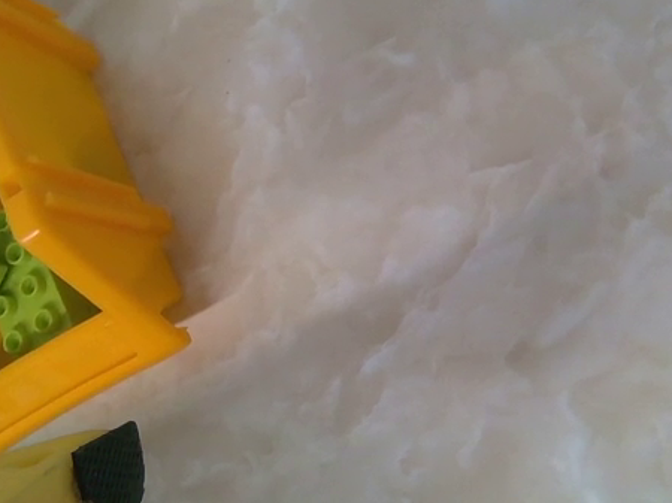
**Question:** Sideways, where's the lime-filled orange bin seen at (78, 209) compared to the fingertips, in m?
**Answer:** Just about 0.109m left.

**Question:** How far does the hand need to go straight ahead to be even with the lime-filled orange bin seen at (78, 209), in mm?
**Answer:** Around 106mm to go.

